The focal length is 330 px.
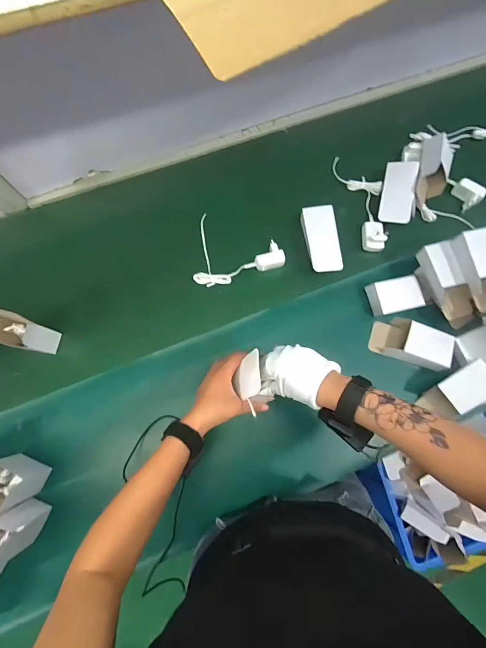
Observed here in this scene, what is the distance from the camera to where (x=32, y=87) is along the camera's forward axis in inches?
22.68

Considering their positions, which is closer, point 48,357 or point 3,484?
point 3,484

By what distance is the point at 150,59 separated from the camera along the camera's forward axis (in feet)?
2.130

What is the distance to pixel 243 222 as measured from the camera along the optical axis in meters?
0.804

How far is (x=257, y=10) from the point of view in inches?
11.37

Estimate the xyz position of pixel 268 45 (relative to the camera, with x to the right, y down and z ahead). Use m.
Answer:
(0.023, -0.249, 0.290)

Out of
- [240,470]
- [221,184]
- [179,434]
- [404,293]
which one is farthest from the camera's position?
[221,184]

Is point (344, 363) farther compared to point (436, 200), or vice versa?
point (436, 200)

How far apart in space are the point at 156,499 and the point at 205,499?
32.0cm

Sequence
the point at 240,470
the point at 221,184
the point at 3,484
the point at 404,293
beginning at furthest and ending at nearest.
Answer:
the point at 221,184
the point at 240,470
the point at 404,293
the point at 3,484

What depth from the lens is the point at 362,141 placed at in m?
0.719

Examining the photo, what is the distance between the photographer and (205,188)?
80.2 centimetres

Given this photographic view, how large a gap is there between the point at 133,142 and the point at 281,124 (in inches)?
13.88

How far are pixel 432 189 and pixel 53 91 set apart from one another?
2.597ft

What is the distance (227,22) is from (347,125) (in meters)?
0.522

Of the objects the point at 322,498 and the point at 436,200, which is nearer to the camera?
the point at 322,498

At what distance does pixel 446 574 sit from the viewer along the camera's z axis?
1.141 m

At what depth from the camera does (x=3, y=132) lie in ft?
1.971

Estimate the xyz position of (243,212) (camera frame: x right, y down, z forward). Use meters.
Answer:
(0.000, -0.271, 0.803)

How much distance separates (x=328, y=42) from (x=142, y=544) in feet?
3.048

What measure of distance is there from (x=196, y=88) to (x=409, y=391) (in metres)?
0.777

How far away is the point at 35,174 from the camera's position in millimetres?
698

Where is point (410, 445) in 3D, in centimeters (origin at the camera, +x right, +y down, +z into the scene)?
(18.0, 13.0, 36.2)
